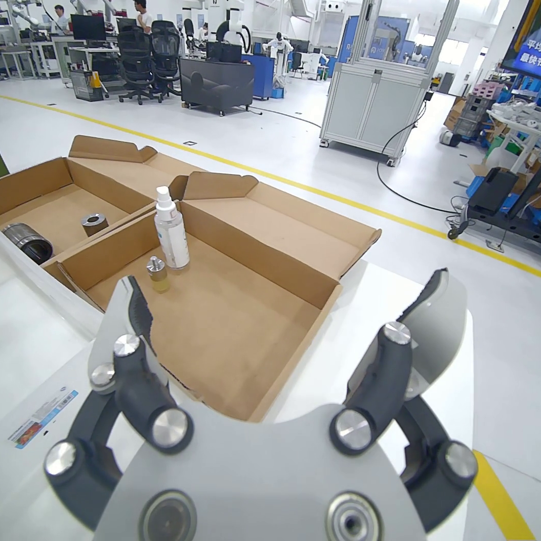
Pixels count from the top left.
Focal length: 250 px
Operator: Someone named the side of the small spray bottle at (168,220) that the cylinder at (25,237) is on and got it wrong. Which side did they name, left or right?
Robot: right
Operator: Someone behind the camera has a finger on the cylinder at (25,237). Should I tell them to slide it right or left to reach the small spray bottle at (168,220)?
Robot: right
